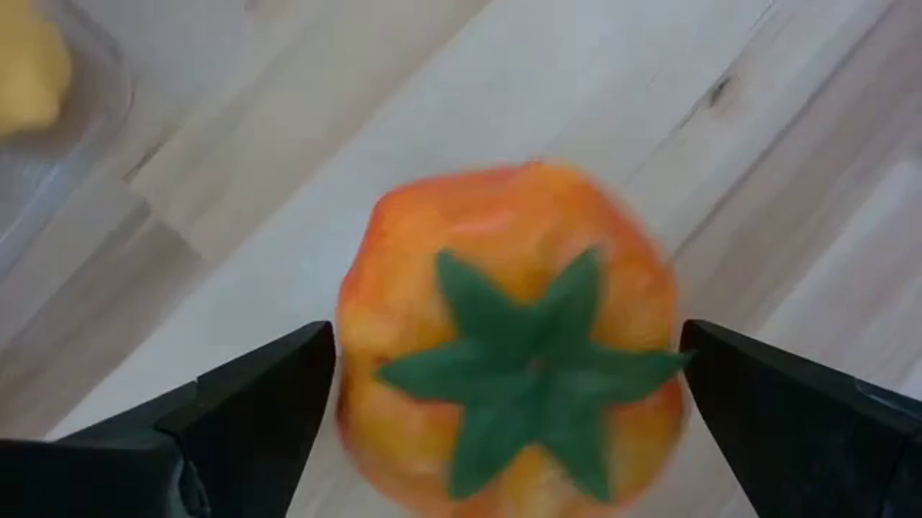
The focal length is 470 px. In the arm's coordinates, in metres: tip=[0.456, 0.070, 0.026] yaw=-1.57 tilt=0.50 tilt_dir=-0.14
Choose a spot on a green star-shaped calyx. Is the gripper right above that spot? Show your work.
Green star-shaped calyx: pixel (536, 380)
Going straight down, the gripper lands at: (508, 345)
Gap right in the image ≈ -0.001 m
Gap up in the image ≈ -0.005 m
Image right, in the arm's axes = (cos(yaw), sin(yaw)) = (cos(-1.57), sin(-1.57)) = (0.001, -1.000)
Image up, in the arm's axes = (-sin(yaw), cos(yaw)) = (1.000, 0.001)
Move = gap right * image right + gap up * image up = -0.001 * (0.001, -1.000) + (-0.005) * (1.000, 0.001) = (-0.005, 0.001) m
Goal = tip + move = (0.456, 0.070) + (-0.005, 0.001) = (0.451, 0.071) m
Distance to move = sqrt((-0.005)^2 + 0.001^2) = 0.005 m
Lined up (within 0.02 m)? 0.005 < 0.02, so yes
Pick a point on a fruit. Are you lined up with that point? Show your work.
Fruit: pixel (510, 412)
Going straight down, the gripper lands at: (508, 345)
Gap right in the image ≈ -0.005 m
Gap up in the image ≈ -0.010 m
Image right, in the arm's axes = (cos(yaw), sin(yaw)) = (cos(-1.57), sin(-1.57)) = (0.001, -1.000)
Image up, in the arm's axes = (-sin(yaw), cos(yaw)) = (1.000, 0.001)
Move = gap right * image right + gap up * image up = -0.005 * (0.001, -1.000) + (-0.010) * (1.000, 0.001) = (-0.010, 0.005) m
Goal = tip + move = (0.456, 0.070) + (-0.010, 0.005) = (0.446, 0.075) m
Distance to move = sqrt((-0.010)^2 + 0.005^2) = 0.011 m
Lined up (within 0.02 m)? 0.011 < 0.02, so yes
